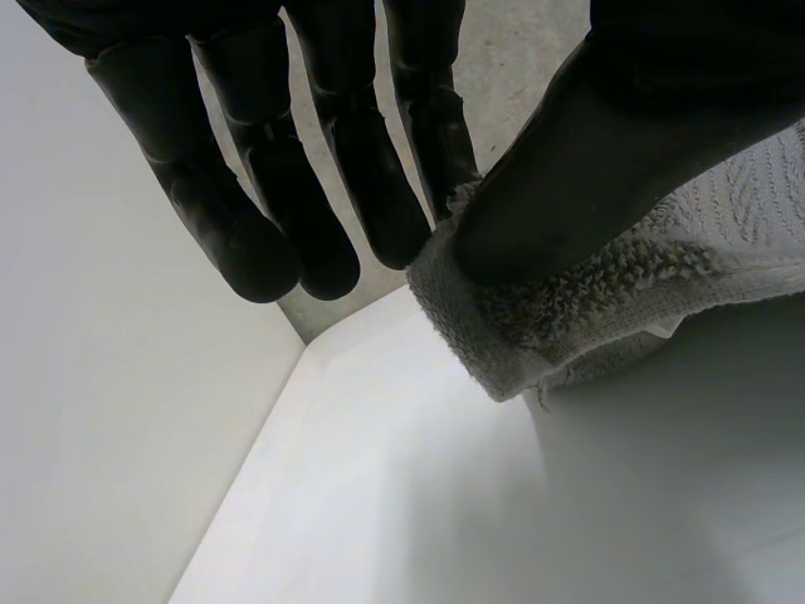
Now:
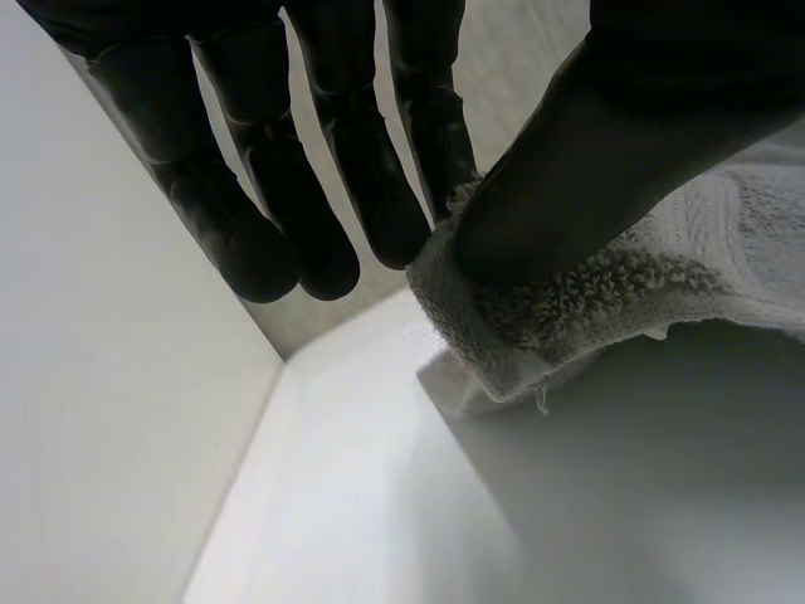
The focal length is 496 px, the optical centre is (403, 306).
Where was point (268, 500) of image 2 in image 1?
[274, 491]
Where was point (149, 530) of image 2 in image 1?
[132, 519]
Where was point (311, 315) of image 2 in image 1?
hidden
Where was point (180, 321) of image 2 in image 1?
[190, 292]
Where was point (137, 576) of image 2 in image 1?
[112, 573]
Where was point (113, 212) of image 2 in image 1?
[122, 172]
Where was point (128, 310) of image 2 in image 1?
[130, 274]
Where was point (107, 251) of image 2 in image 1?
[110, 210]
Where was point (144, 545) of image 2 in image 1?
[124, 536]
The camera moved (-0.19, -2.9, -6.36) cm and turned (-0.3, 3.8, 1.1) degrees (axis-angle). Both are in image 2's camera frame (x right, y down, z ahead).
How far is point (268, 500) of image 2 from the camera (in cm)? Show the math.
Same point in image 1: (274, 491)
Lens distortion: small
Without the rotation = (274, 491) rotated by (0.3, -3.8, -1.1) degrees = (242, 494)
Shift in x = 242 - 268 = -26 px
Pixels from centre = 242 - 403 = -161 px
Depth = (focal length * move right - pixels from centre * move ahead) / shift = (496 * (-0.19) - (-161) * (-6.36)) / (-26) = (-94.24 - 1023.96) / (-26) = -1118.2 / (-26) = 43.0 cm
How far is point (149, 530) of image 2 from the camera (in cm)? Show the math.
Same point in image 1: (132, 519)
Lens distortion: small
Without the rotation = (132, 519) rotated by (0.3, -3.8, -1.1) degrees = (93, 530)
Shift in x = 93 - 149 = -56 px
Pixels from centre = 93 - 403 = -310 px
Depth = (focal length * move right - pixels from centre * move ahead) / shift = (496 * (-0.19) - (-310) * (-6.36)) / (-56) = (-94.24 - 1971.6) / (-56) = -2065.84 / (-56) = 36.9 cm
